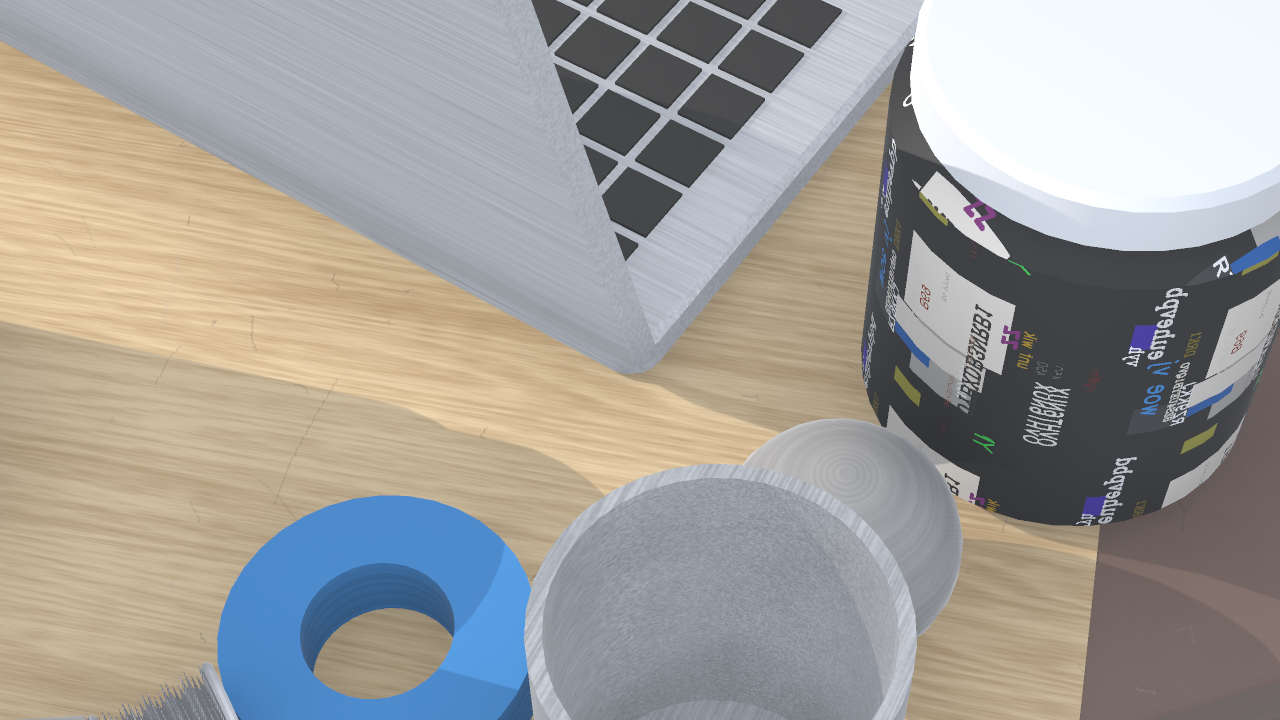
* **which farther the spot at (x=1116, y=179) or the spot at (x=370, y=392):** the spot at (x=370, y=392)
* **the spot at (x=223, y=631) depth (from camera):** 17.1 inches
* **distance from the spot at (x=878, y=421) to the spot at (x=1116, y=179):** 4.6 inches
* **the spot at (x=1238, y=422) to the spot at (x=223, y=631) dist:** 8.8 inches
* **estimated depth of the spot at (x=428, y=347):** 19.7 inches
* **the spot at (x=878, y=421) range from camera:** 19.1 inches
